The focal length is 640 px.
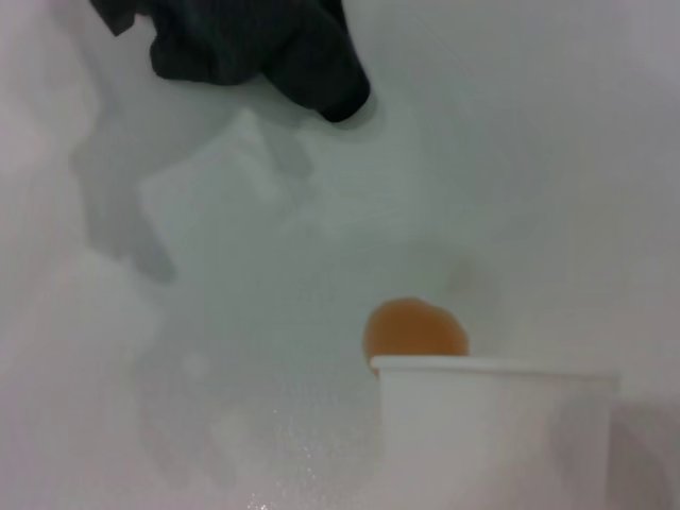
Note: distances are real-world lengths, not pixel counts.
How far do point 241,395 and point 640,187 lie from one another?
0.172 meters

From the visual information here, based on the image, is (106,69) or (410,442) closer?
(410,442)

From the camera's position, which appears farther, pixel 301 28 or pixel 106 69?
pixel 106 69

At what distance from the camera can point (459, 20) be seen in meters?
0.282

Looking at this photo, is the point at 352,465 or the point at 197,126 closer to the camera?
the point at 352,465

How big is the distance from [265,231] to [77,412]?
9.9 cm

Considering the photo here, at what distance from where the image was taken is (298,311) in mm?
248

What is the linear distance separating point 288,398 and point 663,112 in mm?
187

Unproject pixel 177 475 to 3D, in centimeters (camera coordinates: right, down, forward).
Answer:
(-6.1, 7.9, 23.3)

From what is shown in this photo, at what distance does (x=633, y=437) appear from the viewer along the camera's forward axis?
22.2cm

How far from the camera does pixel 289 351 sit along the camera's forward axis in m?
0.244

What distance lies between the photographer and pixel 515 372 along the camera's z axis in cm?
22.8

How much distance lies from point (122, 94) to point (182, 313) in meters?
0.107

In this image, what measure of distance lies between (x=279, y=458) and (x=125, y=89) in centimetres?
17.4

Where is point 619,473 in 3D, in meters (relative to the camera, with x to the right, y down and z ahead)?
(0.092, 0.073, 0.219)

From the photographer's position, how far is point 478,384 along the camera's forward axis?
22.8 centimetres

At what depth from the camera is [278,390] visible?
0.239 meters

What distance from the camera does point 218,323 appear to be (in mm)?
250

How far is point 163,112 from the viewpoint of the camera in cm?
28.3

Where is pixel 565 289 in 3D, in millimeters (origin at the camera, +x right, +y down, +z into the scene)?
(81, 12, 241)

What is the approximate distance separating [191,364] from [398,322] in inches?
3.17
